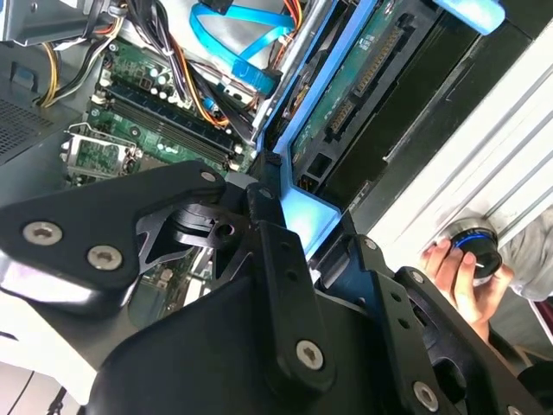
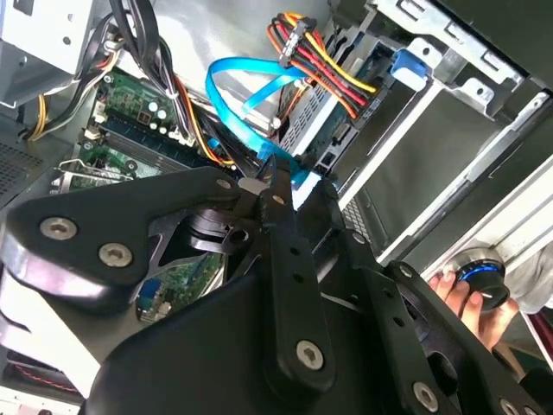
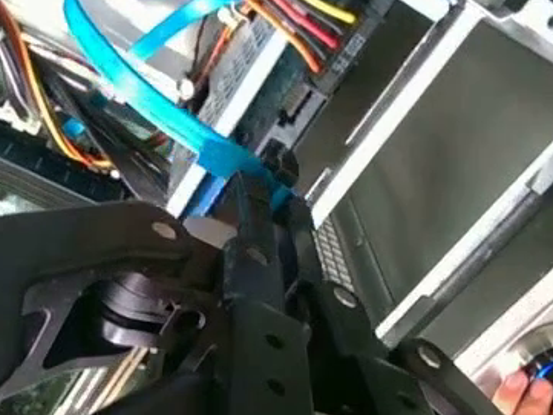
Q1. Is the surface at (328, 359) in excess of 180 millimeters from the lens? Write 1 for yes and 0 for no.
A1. 0

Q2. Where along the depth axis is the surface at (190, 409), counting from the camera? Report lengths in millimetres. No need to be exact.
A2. 78 millimeters.

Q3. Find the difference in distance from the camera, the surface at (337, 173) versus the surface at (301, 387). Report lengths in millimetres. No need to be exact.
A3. Something like 104 millimeters.

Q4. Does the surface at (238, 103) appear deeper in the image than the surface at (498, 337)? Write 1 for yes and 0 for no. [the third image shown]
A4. 0

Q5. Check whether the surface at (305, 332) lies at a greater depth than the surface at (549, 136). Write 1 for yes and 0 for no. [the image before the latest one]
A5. 0

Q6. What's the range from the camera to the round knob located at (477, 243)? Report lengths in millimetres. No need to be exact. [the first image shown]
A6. Its depth is about 419 millimeters.

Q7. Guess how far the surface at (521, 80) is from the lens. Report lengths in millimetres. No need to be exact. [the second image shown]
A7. I'd estimate 154 millimeters.

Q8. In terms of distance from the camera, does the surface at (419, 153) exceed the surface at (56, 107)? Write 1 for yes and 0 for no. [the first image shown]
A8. 0

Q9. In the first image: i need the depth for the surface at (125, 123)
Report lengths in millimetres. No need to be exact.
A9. Maybe 363 millimeters.

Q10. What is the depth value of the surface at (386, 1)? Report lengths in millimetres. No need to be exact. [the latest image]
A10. Somewhere near 164 millimeters.

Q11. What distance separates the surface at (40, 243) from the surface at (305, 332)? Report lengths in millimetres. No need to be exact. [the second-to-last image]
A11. Looks like 52 millimeters.

